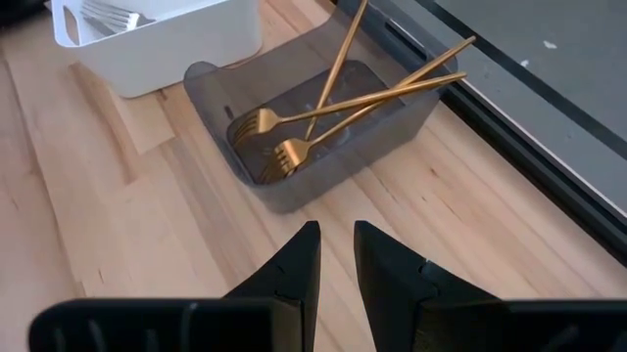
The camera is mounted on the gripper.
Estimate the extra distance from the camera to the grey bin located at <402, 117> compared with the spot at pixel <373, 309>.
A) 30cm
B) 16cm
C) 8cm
B
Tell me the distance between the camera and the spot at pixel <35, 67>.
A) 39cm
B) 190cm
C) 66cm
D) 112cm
A
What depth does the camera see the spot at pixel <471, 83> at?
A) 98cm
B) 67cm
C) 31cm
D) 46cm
C
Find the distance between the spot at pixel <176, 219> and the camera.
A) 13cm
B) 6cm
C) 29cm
C
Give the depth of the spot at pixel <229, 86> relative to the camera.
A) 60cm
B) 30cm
B
